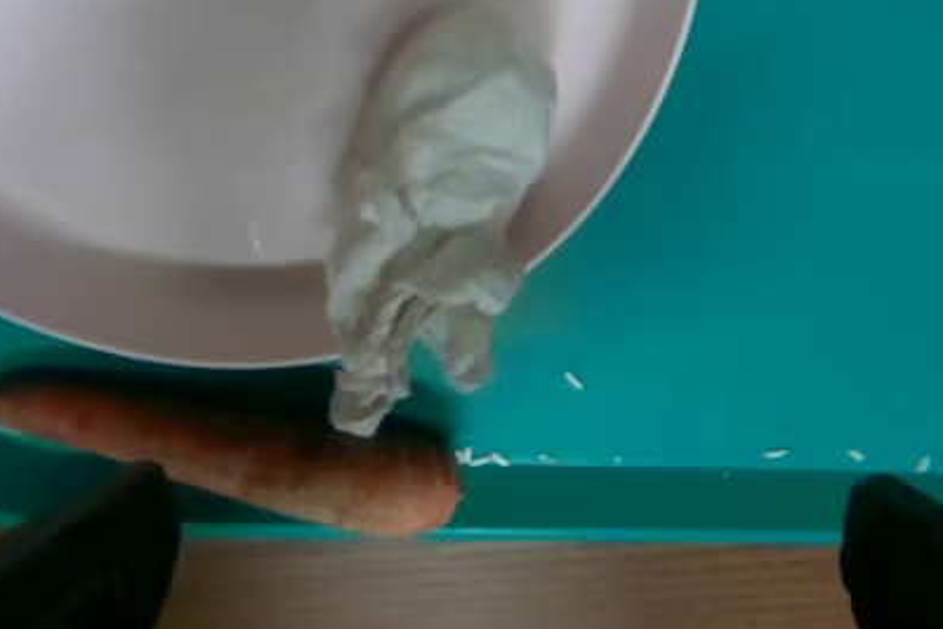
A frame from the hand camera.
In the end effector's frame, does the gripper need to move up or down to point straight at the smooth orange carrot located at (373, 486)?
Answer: down
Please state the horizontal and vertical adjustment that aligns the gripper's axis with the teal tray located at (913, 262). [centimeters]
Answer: right 10.5 centimeters, down 2.2 centimeters
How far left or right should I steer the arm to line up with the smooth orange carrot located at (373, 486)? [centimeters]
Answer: left 3.4 centimeters
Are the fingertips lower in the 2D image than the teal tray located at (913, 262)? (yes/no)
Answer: yes
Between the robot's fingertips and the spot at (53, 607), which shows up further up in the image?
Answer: the robot's fingertips
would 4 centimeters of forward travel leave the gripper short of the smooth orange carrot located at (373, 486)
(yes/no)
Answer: yes
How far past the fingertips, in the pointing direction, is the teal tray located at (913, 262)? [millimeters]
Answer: 105 millimeters
